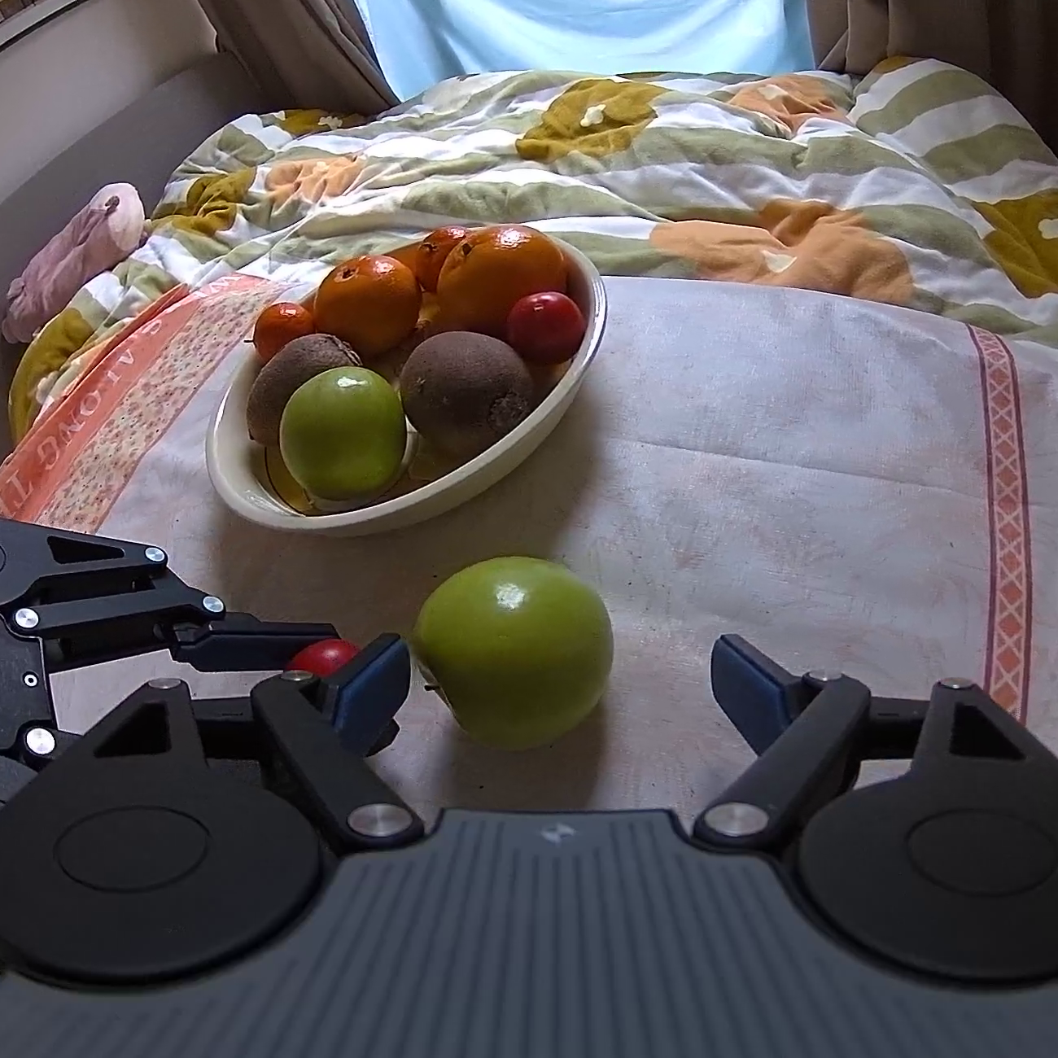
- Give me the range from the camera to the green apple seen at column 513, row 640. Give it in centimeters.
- ~13.4 centimeters
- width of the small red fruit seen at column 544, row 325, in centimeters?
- ~3.2 centimeters
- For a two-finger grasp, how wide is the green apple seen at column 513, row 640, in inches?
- ~1.8 inches
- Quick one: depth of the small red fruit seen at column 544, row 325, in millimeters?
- ~232 millimeters
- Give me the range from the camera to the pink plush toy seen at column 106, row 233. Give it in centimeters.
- ~88.9 centimeters
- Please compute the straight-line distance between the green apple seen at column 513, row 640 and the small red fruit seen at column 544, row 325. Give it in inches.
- ~5.5 inches
